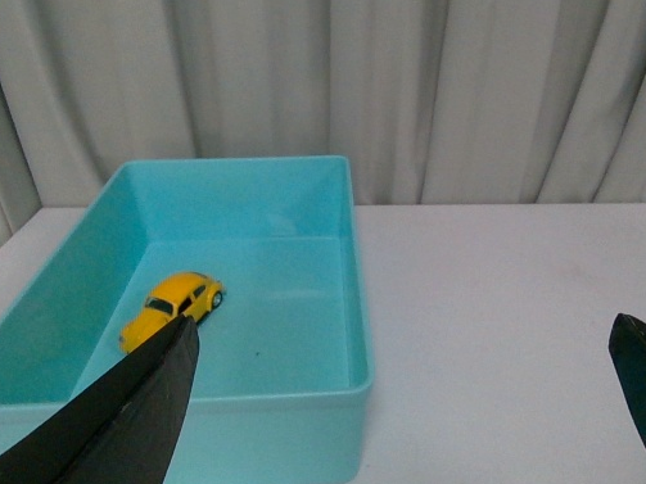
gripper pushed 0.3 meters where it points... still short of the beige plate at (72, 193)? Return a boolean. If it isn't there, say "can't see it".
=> can't see it
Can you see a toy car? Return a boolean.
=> true
